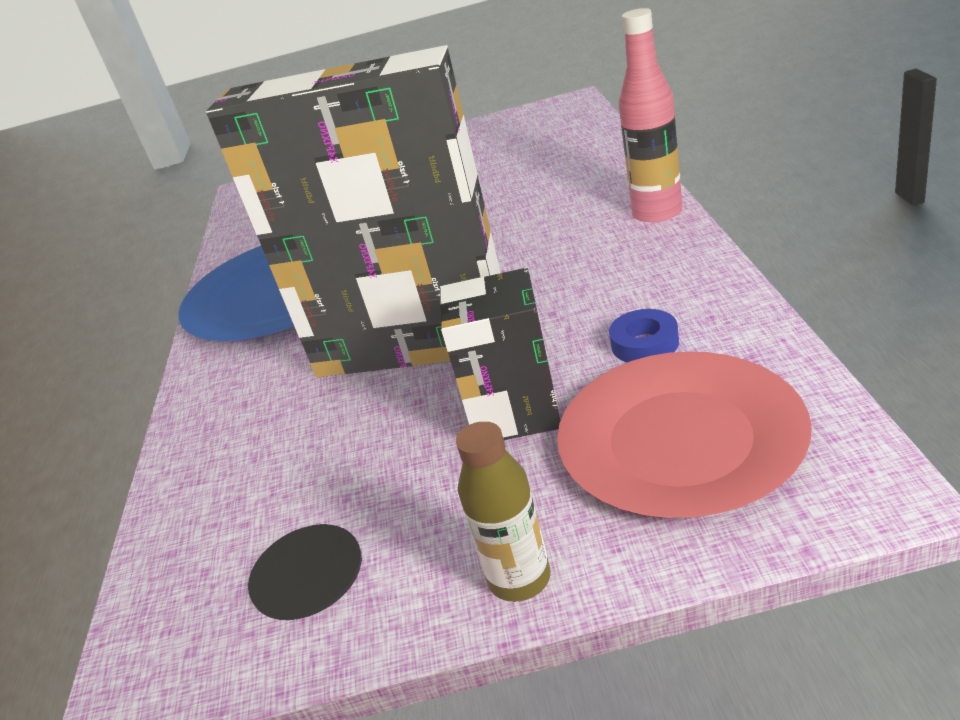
**Distance, the bottle located at (648, 126) to point (242, 288) (centimeters)? A rough figure will do.**
54

**Please identify which of the coaster located at (304, 572) and the bottle located at (648, 126) is nearest the camera.**
coaster

**Give me the depth of point (701, 7). (Unit: centimeters) A rough figure will do.**
380

**Point (676, 164) further away than point (409, 123)? Yes or no?**
Yes

**What distance separates point (822, 508) from the camera (centimeters)? A rough figure will do.**
60

**What is the depth value of point (581, 446) (centimeters)? A rough figure will do.**
69

**Tell me the distance from the camera to point (242, 288). (Unit: centimeters) A rough figure will do.**
108

**How far away from the viewer does point (692, 419) sit (centimeters)? A rough figure will do.**
70

